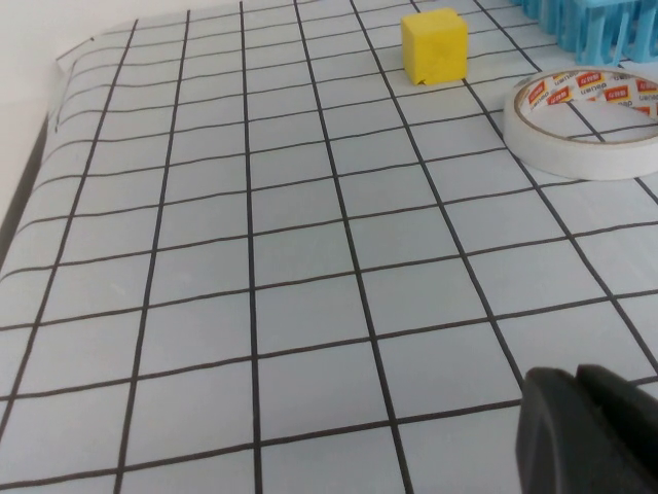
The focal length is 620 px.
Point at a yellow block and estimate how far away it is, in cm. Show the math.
Location: (434, 43)
Endpoints: (402, 48), (467, 45)
Apparent size = sqrt((467 - 402)^2 + (48 - 45)^2) = 65 px
Real size: about 4.8 cm
Depth = focal length * real size / apparent size = 620 * 4.8 / 65 = 45.8 cm
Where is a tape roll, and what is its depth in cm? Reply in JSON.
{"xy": [583, 122], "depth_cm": 39.6}
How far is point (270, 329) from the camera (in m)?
0.293
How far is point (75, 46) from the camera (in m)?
0.681
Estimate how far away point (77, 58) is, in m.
0.599
